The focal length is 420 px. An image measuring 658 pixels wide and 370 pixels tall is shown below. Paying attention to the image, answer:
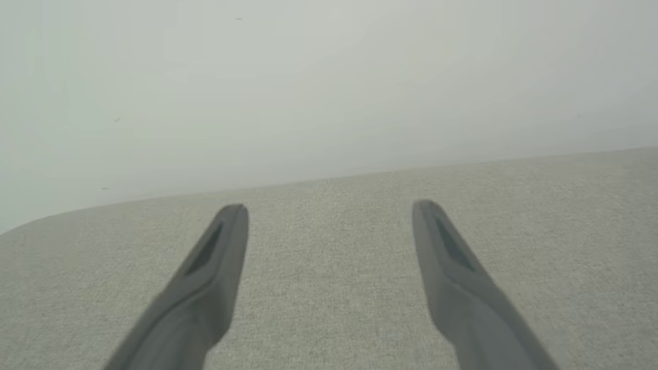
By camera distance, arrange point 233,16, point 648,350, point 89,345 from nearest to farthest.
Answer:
1. point 648,350
2. point 89,345
3. point 233,16

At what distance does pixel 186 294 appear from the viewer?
0.083 m

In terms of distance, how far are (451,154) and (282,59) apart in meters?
0.289

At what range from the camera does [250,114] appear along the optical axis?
0.617 meters

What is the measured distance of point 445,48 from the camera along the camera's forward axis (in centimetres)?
56.0

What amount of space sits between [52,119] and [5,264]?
0.310 meters

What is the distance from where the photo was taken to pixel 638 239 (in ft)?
0.962

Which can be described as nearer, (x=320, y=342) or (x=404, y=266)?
(x=320, y=342)

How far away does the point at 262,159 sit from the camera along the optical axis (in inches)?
25.65

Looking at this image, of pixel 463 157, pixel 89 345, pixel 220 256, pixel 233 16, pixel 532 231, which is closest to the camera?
pixel 220 256

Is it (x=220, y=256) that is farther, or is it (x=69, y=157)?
(x=69, y=157)

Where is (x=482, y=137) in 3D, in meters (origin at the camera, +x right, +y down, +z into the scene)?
(0.234, -0.073, 0.622)

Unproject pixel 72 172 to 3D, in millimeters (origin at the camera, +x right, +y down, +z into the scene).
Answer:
(-410, -20, 681)

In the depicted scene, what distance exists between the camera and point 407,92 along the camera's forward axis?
23.31 inches

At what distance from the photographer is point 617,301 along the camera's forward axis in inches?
9.67

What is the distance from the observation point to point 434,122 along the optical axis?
2.011 feet

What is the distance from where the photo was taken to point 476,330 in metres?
0.069

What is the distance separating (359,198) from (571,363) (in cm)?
23.5

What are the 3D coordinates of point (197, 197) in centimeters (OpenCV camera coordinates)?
(-14.4, 1.3, 46.7)

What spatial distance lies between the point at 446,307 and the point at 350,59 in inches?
20.87

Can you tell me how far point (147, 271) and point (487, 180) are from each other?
1.057ft

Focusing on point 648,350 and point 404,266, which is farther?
point 404,266

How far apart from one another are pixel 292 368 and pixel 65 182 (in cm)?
61.7
